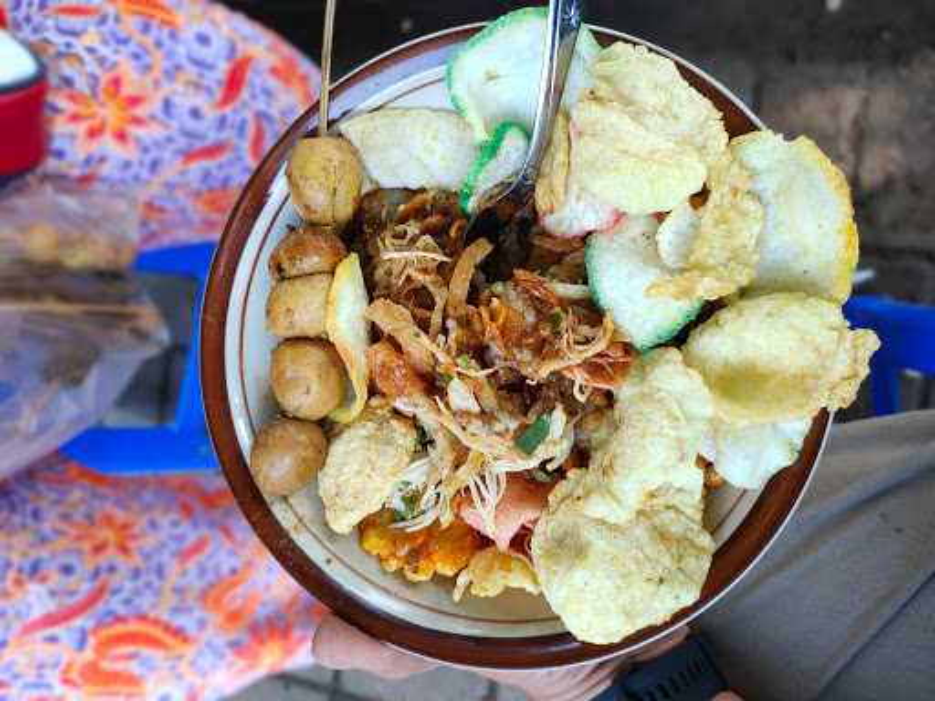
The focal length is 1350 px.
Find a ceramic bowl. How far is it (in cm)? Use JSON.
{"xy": [300, 512], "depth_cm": 45.0}
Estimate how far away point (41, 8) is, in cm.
55.2
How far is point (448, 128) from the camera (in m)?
0.438
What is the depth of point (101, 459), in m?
0.600
